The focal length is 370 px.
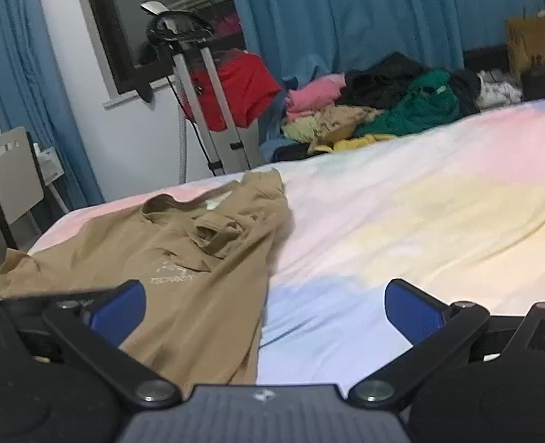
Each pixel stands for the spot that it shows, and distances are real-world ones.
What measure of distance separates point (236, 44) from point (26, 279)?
1.447m

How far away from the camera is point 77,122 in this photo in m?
1.801

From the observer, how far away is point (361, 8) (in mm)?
1425

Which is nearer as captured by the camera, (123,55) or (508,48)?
(508,48)

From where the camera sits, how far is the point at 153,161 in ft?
6.082

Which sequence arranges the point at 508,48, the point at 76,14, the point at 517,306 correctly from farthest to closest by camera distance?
the point at 76,14 > the point at 508,48 > the point at 517,306

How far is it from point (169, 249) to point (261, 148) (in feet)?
3.496

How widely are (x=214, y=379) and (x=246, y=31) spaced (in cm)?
147.6

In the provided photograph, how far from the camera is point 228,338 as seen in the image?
0.340 m

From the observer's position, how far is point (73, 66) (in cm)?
167.1

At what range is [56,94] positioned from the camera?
167.1 centimetres

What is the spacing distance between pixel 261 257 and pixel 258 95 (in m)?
1.054

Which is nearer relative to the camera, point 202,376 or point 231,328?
point 202,376

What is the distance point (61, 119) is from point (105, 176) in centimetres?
40.3

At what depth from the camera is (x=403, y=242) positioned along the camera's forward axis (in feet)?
1.364

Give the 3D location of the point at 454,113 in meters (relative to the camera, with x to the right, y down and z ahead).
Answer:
(0.579, -0.335, 1.058)

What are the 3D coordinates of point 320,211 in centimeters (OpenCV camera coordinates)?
(6.9, -1.4, 53.5)

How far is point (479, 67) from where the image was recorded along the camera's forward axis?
142.9cm

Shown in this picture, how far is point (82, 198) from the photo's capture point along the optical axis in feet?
6.213

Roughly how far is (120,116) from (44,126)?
1.466 feet

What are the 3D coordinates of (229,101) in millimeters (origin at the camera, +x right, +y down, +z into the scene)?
(-162, -449, 1355)

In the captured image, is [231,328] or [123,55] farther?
[123,55]

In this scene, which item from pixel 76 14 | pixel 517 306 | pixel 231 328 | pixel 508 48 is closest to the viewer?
pixel 517 306
